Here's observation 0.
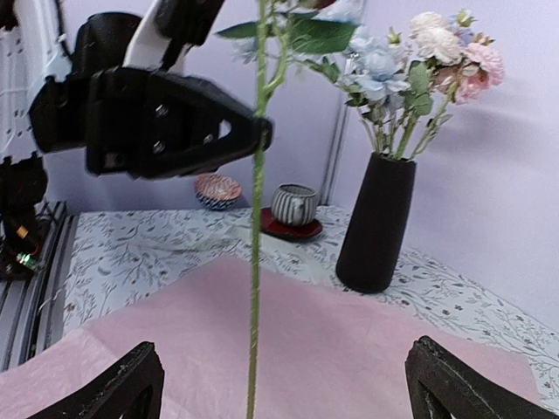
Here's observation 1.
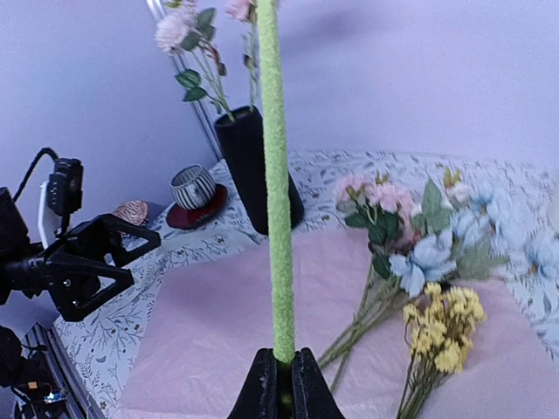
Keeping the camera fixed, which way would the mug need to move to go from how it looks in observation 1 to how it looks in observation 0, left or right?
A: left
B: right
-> B
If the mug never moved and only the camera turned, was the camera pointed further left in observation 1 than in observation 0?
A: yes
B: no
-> B
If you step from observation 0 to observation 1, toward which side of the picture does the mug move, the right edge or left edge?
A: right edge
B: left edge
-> B
